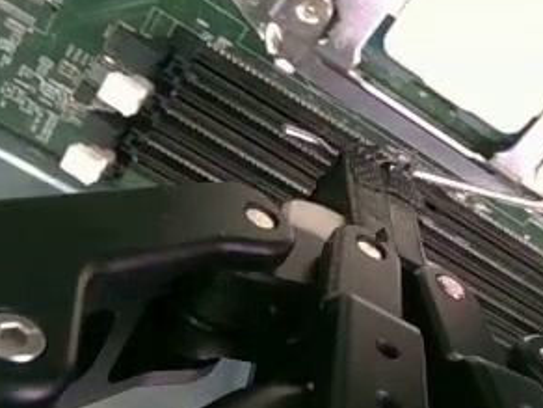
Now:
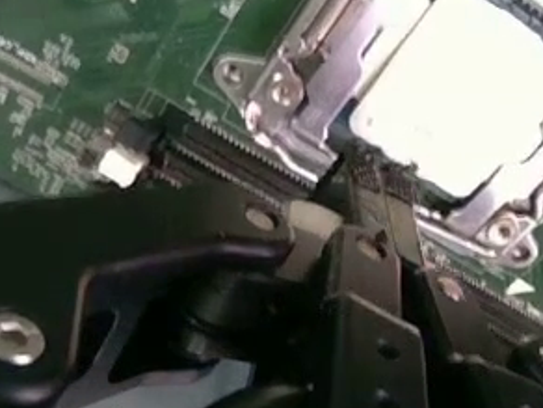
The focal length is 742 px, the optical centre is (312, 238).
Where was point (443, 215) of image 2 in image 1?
[487, 156]
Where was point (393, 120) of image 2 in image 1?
[430, 45]
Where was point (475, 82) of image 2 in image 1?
out of view
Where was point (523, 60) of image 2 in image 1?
out of view
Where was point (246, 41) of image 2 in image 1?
out of view
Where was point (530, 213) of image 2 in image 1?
out of view
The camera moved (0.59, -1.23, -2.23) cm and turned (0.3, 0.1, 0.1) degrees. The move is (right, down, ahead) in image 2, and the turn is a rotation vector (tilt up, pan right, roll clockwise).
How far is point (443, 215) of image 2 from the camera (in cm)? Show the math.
Same point in image 1: (487, 156)
Lens distortion: small
Without the rotation = (487, 156) rotated by (-0.3, -0.1, -0.1) degrees = (485, 160)
Shift in y = 160 − 215 = -55 px
Pixels from centre = 160 − 238 = -78 px
Depth = (focal length × move down − pixels from centre × move ahead) / shift = (742 × (-1.23) − (-78) × (-2.23)) / (-55) = (-912.66 − 173.94) / (-55) = -1086.6 / (-55) = 19.8 cm
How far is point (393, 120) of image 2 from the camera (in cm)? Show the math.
Same point in image 1: (430, 45)
Lens distortion: small
Without the rotation = (430, 45) rotated by (-0.3, -0.1, -0.1) degrees = (428, 49)
Shift in y = 49 − 120 = -71 px
Pixels from centre = 49 − 238 = -189 px
Depth = (focal length × move down − pixels from centre × move ahead) / shift = (742 × (-1.23) − (-189) × (-2.23)) / (-71) = (-912.66 − 421.47) / (-71) = -1334.13 / (-71) = 18.8 cm
